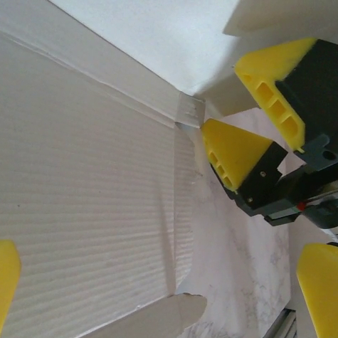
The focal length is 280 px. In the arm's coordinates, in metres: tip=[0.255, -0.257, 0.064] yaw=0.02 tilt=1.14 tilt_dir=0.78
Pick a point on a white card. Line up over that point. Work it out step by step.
White card: at (58, 178)
Where the gripper would land: (56, 245)
Error right in the picture ~ -0.001 m
Error up in the picture ~ 0.029 m
Picture right, in the arm's axes = (cos(yaw), sin(yaw)) = (cos(0.02), sin(0.02)) = (1.000, 0.020)
Picture up, in the arm's axes = (-sin(yaw), cos(yaw)) = (-0.020, 1.000)
Move = error right * picture right + error up * picture up = -0.001 * (1.000, 0.020) + 0.029 * (-0.020, 1.000) = (-0.002, 0.029) m
New position = tip + move = (0.255, -0.257) + (-0.002, 0.029) = (0.253, -0.228) m
Length of the move = sqrt((-0.002)**2 + 0.029**2) = 0.029 m
Already lined up (within 0.02 m)? 0.029 >= 0.02, so no
